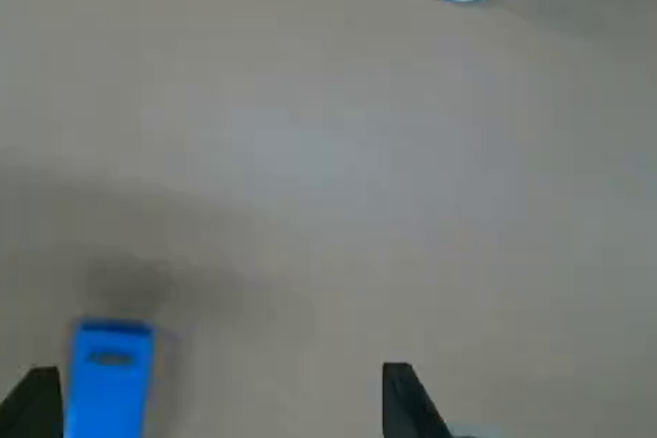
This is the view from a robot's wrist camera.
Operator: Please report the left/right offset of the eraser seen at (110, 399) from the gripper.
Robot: left: 3.8in
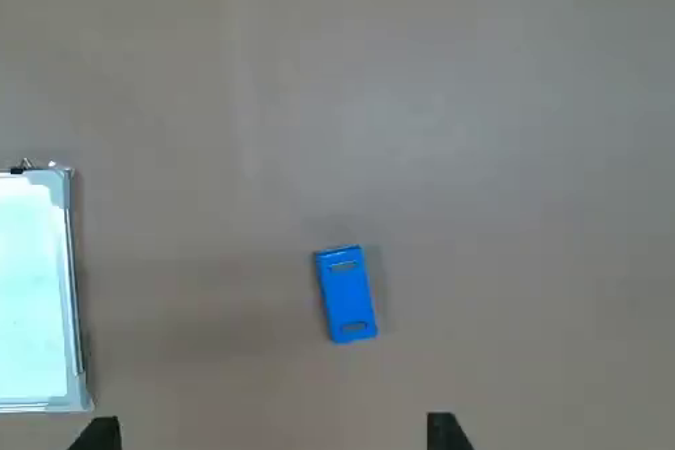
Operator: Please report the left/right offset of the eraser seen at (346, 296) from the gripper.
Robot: right: 2.0in
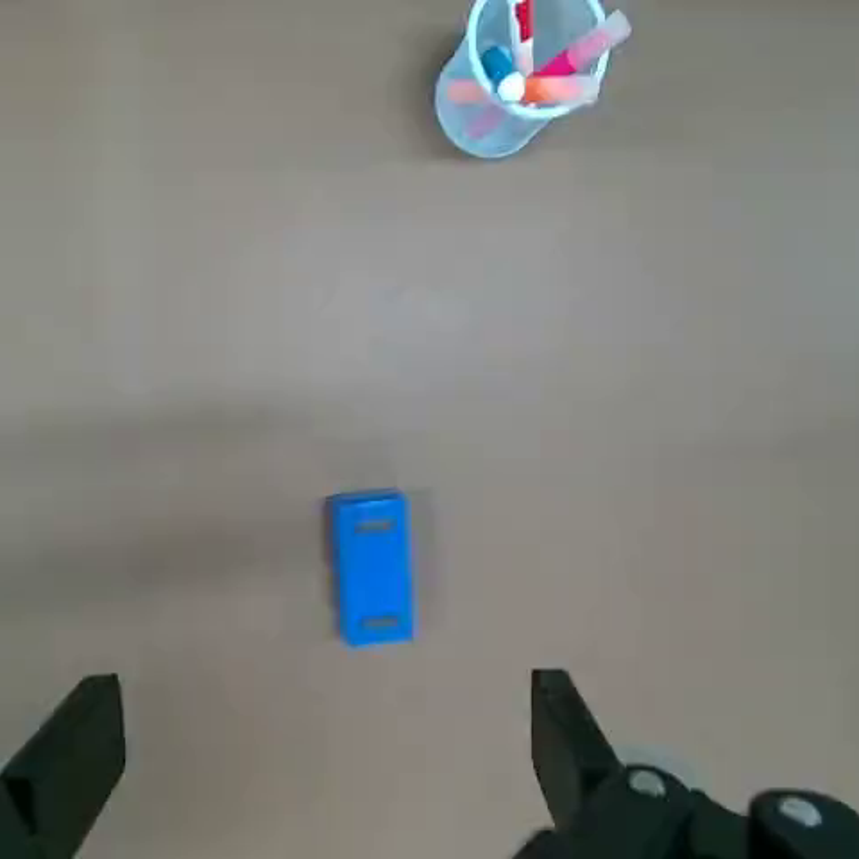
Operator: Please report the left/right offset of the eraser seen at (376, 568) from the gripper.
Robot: right: 0.4in
